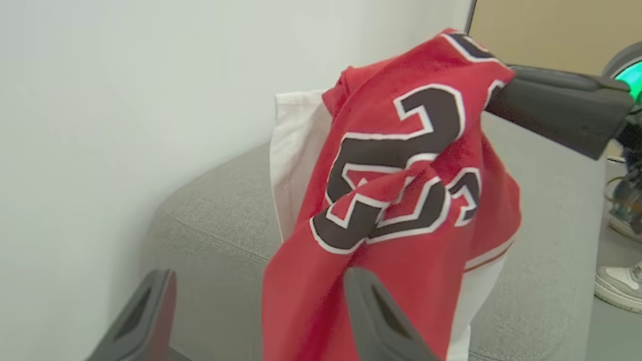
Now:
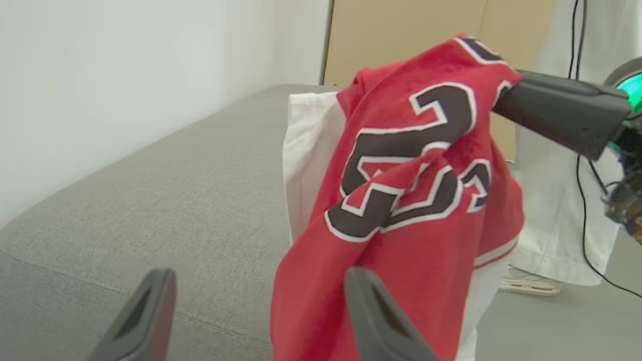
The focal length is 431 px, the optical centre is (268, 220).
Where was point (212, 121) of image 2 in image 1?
hidden
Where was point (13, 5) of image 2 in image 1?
[192, 4]
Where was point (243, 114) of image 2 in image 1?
hidden
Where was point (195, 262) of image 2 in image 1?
hidden
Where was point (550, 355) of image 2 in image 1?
out of view
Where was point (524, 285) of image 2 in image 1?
out of view
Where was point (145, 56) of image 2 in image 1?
[291, 50]
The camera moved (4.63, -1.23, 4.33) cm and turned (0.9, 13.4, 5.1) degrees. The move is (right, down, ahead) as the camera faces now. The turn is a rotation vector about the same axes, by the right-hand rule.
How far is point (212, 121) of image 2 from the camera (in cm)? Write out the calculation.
Match in image 1: hidden, so can't triangulate
Depth by eye ~ 85.9 cm
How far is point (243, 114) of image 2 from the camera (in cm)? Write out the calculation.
Match in image 1: hidden, so can't triangulate
Depth by eye ~ 87.2 cm
